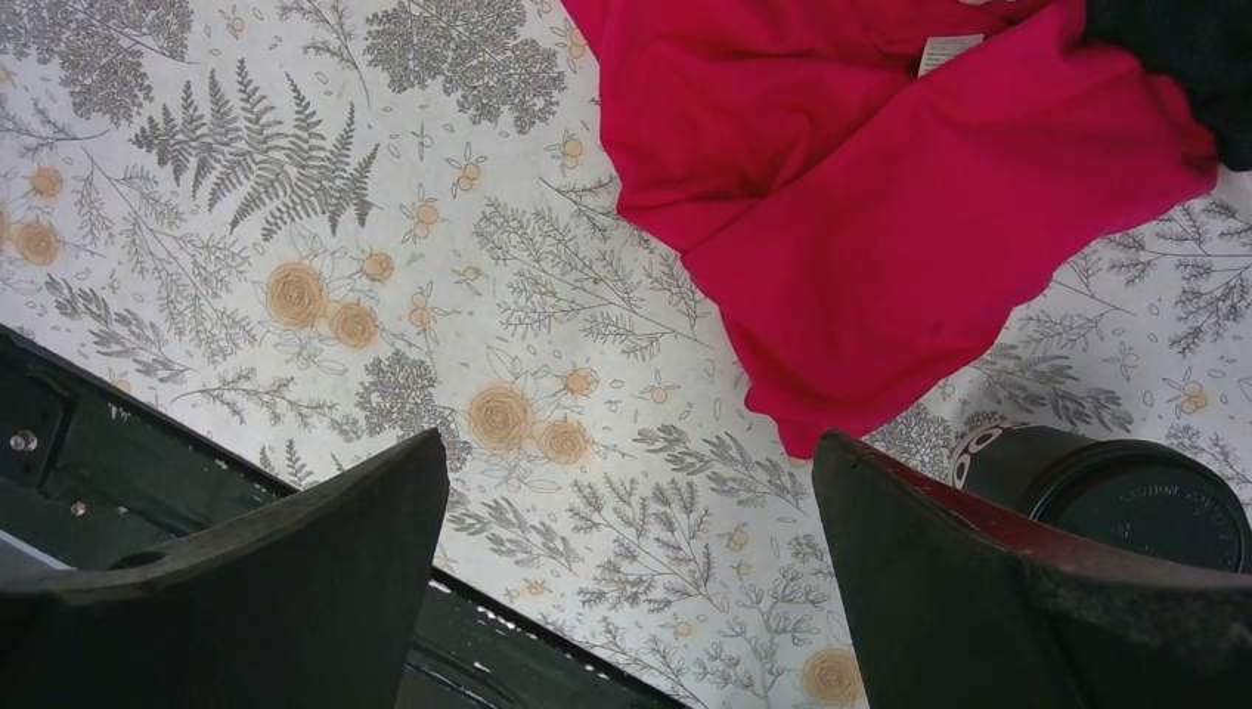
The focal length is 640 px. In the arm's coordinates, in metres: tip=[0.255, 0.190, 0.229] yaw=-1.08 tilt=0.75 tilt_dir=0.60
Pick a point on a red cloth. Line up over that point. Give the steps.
Red cloth: at (871, 198)
Going straight down, the gripper lands at: (674, 344)
Gap right in the image ~ 0.101 m
Gap up in the image ~ 0.077 m
Image right, in the arm's axes = (cos(yaw), sin(yaw)) = (cos(-1.08), sin(-1.08)) = (0.471, -0.882)
Image up, in the arm's axes = (-sin(yaw), cos(yaw)) = (0.882, 0.471)
Move = gap right * image right + gap up * image up = 0.101 * (0.471, -0.882) + 0.077 * (0.882, 0.471) = (0.115, -0.053) m
Target = tip + move = (0.255, 0.190) + (0.115, -0.053) = (0.370, 0.137) m
Distance to move = sqrt(0.115**2 + (-0.053)**2) = 0.127 m
Lined up before the move (within 0.02 m)? 0.127 >= 0.02, so no
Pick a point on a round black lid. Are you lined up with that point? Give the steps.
Round black lid: at (1158, 510)
Going straight down, the gripper lands at: (674, 344)
Gap right in the image ~ 0.193 m
Gap up in the image ~ -0.053 m
Image right, in the arm's axes = (cos(yaw), sin(yaw)) = (cos(-1.08), sin(-1.08)) = (0.471, -0.882)
Image up, in the arm's axes = (-sin(yaw), cos(yaw)) = (0.882, 0.471)
Move = gap right * image right + gap up * image up = 0.193 * (0.471, -0.882) + (-0.053) * (0.882, 0.471) = (0.044, -0.195) m
Target = tip + move = (0.255, 0.190) + (0.044, -0.195) = (0.299, -0.005) m
Distance to move = sqrt(0.044**2 + (-0.195)**2) = 0.200 m
Lined up (within 0.02 m)? 0.200 >= 0.02, so no
